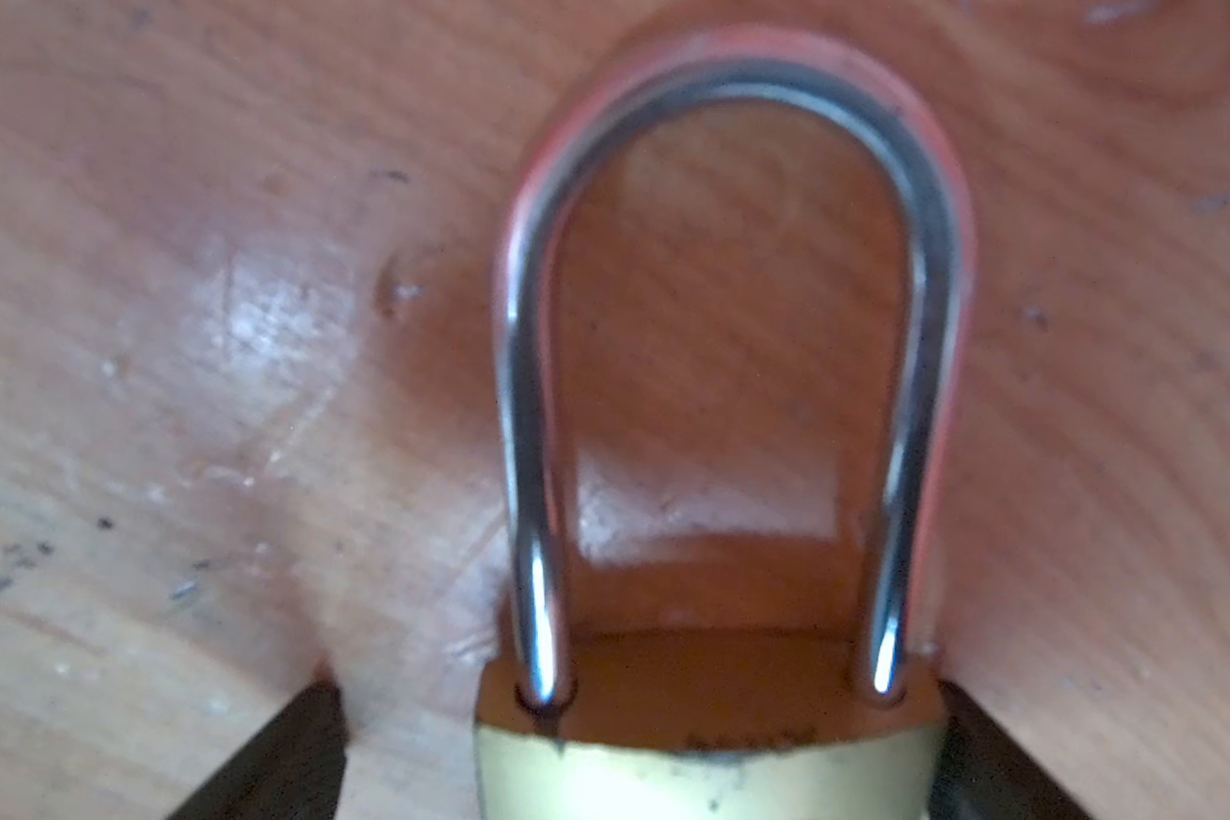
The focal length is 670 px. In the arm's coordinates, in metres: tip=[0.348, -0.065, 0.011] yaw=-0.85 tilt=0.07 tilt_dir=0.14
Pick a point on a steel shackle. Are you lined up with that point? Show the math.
Steel shackle: pixel (806, 71)
Going straight down, the gripper lands at: (620, 723)
Gap right in the image ≈ 0.017 m
Gap up in the image ≈ 0.080 m
Image right, in the arm's axes = (cos(yaw), sin(yaw)) = (cos(-0.85), sin(-0.85)) = (0.660, -0.751)
Image up, in the arm's axes = (-sin(yaw), cos(yaw)) = (0.751, 0.660)
Move = gap right × image right + gap up × image up = 0.017 × (0.660, -0.751) + 0.080 × (0.751, 0.660) = (0.071, 0.040) m
New position = tip + move = (0.348, -0.065) + (0.071, 0.040) = (0.419, -0.025) m
Distance to move = √(0.071² + 0.040²) = 0.081 m
Lined up (within 0.02 m)? 0.081 ≥ 0.02, so no
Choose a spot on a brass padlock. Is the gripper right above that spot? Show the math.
Brass padlock: pixel (700, 772)
Going straight down, the gripper lands at: (620, 723)
Gap right in the image ≈ 0.008 m
Gap up in the image ≈ 0.011 m (measured in the arm's xy plane; from this camera angle, the point appears below the landing spot)
Image right, in the arm's axes = (cos(yaw), sin(yaw)) = (cos(-0.85), sin(-0.85)) = (0.660, -0.751)
Image up, in the arm's axes = (-sin(yaw), cos(yaw)) = (0.751, 0.660)
Move = gap right × image right + gap up × image up = 0.008 × (0.660, -0.751) + 0.011 × (0.751, 0.660) = (0.014, 0.001) m
New position = tip + move = (0.348, -0.065) + (0.014, 0.001) = (0.362, -0.064) m
Distance to move = √(0.014² + 0.001²) = 0.014 m
Lined up (within 0.02 m)? 0.014 < 0.02, so yes
